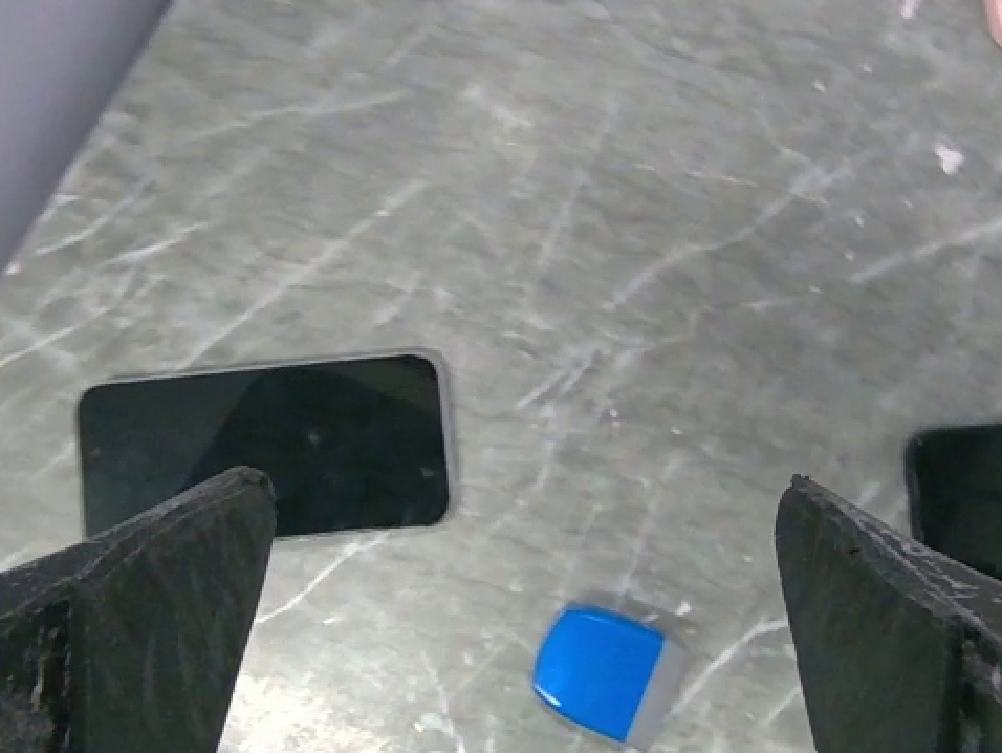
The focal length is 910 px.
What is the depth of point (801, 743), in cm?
36.3
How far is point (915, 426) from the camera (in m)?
0.376
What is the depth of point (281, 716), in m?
0.360
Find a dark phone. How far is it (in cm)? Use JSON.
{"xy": [328, 422], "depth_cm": 36.8}
